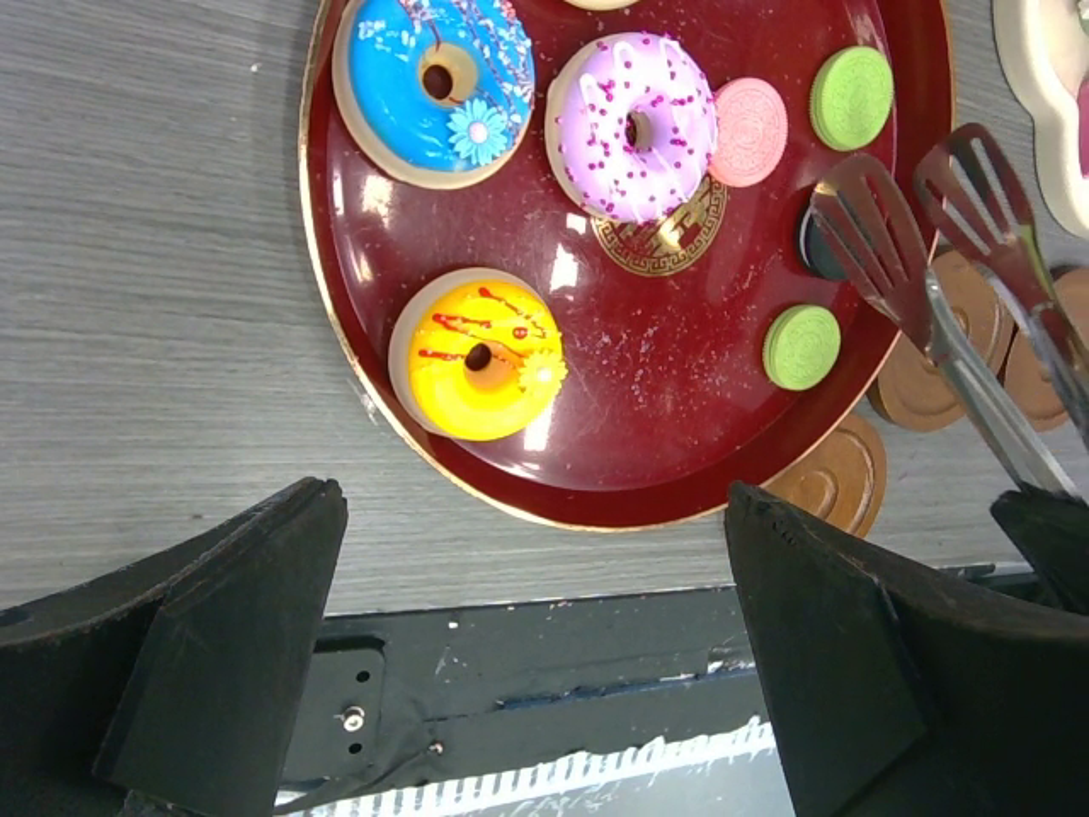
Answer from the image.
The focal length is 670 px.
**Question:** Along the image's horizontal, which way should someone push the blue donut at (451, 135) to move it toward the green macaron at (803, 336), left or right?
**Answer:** right

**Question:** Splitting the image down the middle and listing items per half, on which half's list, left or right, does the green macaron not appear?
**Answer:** left

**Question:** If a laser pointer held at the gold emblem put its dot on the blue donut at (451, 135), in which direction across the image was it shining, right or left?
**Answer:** left

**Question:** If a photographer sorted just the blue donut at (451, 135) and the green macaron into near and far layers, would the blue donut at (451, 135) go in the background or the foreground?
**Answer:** the foreground

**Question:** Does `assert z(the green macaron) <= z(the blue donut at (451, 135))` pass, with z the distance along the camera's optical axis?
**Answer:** no

